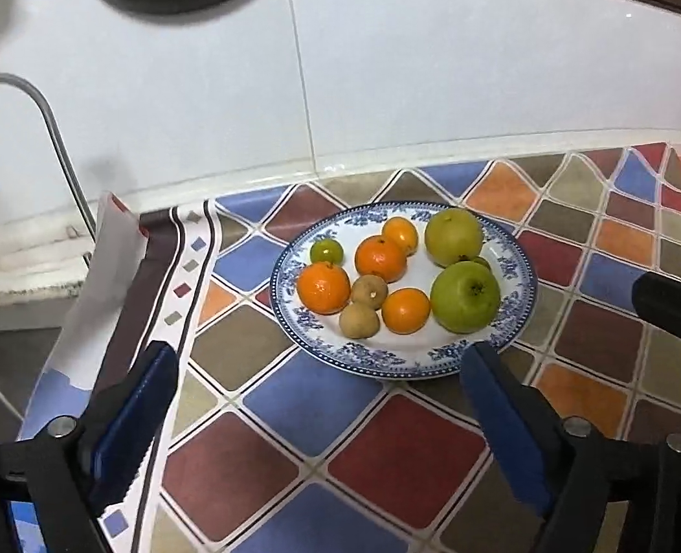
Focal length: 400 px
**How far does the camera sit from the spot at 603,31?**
0.341 meters.

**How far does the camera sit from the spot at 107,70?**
0.311 meters.

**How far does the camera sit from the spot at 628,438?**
0.188 meters.

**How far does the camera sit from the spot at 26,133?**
0.328 meters.

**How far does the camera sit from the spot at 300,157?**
0.407 meters.

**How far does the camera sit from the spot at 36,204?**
0.384 meters.

